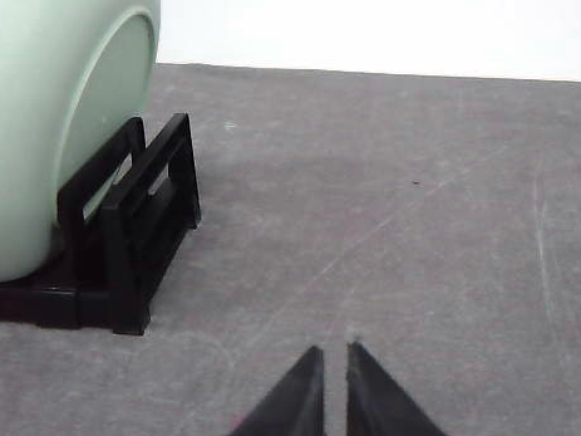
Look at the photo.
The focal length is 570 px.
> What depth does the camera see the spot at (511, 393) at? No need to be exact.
0.26m
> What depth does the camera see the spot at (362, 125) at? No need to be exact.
0.54m
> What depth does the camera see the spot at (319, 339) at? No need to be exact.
0.29m
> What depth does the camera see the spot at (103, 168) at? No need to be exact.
0.31m
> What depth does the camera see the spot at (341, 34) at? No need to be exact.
0.66m
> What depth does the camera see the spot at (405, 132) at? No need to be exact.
0.52m
